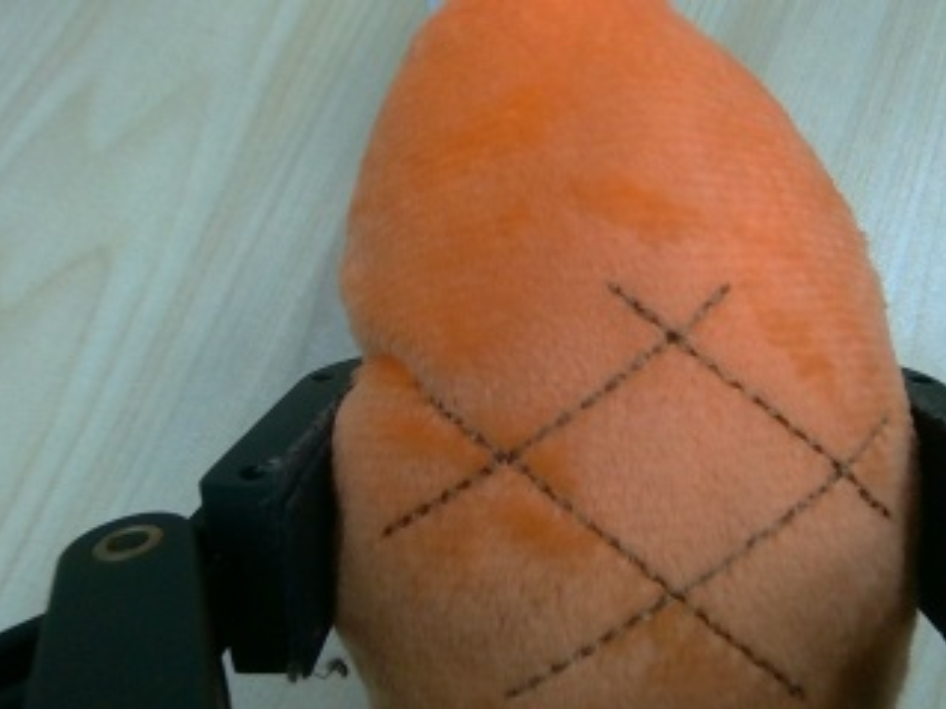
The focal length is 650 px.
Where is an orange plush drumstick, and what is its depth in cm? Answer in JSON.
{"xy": [627, 431], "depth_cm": 6.2}
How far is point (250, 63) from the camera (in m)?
0.139
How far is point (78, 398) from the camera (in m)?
0.127
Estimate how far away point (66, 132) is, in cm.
13.6
